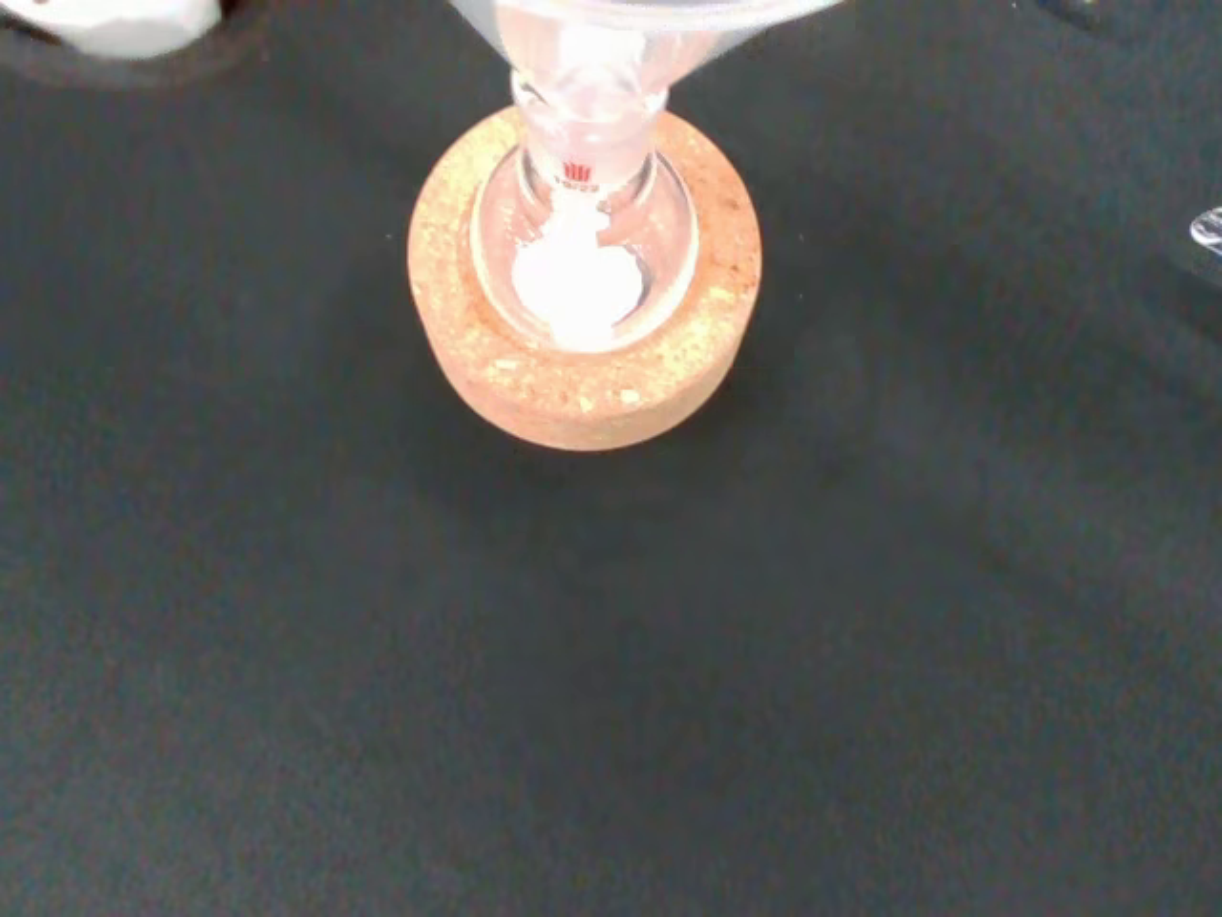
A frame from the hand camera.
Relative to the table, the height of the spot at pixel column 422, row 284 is twenty-seven millimetres.
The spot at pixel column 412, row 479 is zero millimetres above the table.
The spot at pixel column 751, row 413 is zero millimetres above the table.
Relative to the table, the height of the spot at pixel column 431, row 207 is twenty-seven millimetres.
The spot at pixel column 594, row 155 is eighty-two millimetres above the table.
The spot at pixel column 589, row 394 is twenty-seven millimetres above the table.
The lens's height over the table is two hundred sixty-eight millimetres.
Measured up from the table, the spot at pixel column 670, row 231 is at thirty-seven millimetres.
